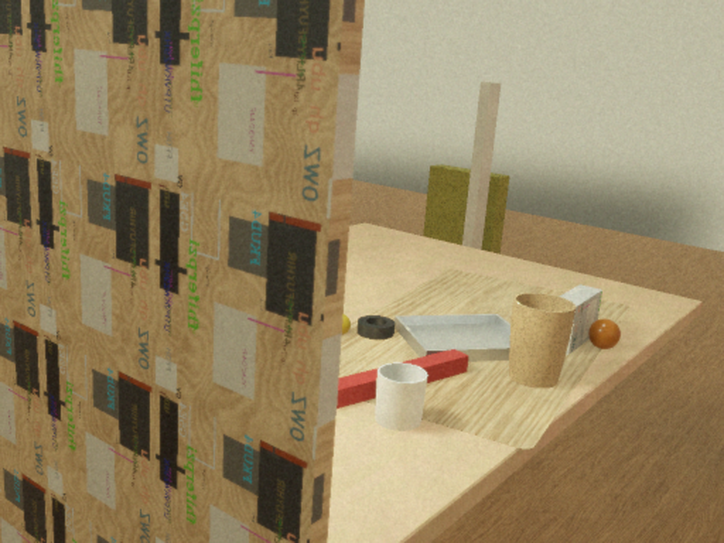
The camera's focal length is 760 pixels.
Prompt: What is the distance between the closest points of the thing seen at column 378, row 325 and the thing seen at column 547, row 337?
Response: ~188 mm.

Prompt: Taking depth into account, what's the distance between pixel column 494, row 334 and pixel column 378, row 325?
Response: ~186 mm.

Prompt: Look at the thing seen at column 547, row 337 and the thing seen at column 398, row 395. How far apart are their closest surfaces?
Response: ~176 mm.

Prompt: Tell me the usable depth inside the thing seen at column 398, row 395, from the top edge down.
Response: ~53 mm.

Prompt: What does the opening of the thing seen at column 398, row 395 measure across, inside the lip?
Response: ~54 mm.

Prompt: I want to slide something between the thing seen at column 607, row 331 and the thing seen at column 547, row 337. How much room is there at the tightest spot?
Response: ~131 mm.

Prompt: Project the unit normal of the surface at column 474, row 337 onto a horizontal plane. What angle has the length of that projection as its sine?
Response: ~0°.

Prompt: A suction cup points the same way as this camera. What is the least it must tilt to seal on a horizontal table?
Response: ~74°.

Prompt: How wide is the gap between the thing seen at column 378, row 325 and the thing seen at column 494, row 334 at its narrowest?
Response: ~8 mm.

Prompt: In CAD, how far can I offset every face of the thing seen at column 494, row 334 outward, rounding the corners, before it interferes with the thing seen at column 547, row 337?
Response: ~28 mm.

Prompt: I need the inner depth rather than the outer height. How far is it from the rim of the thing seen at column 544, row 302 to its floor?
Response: ~107 mm.

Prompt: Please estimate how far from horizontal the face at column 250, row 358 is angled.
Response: ~90°.

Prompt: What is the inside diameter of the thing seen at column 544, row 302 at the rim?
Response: ~75 mm.

